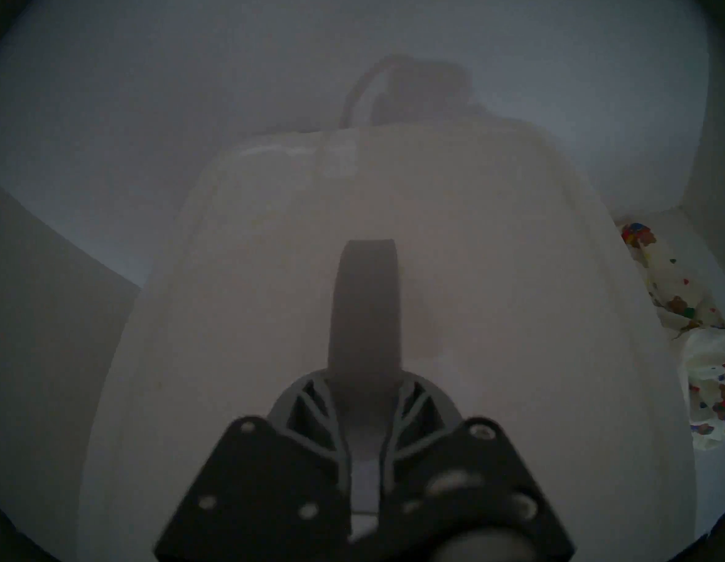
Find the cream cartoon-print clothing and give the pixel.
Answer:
[703,366]

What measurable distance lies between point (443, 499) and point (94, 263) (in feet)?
2.09

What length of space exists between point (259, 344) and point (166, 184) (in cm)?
32.5

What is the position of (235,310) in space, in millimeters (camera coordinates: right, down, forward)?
(-71, 16, 165)

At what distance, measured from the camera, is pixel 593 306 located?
0.455ft

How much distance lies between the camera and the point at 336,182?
20.5cm

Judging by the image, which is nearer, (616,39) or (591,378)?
(591,378)

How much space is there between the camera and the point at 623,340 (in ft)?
0.41

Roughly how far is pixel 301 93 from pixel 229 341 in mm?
253

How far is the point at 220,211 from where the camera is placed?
0.677 feet

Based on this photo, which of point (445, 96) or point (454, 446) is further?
point (445, 96)

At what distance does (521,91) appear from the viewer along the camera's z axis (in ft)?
0.92

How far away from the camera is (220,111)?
11.46 inches

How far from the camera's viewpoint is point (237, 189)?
216mm

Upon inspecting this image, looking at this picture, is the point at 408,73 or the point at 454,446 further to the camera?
the point at 408,73

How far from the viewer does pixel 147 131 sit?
0.978 feet

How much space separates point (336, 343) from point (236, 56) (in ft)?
0.97

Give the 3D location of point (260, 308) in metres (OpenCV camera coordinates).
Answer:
(-0.056, 0.015, 0.163)
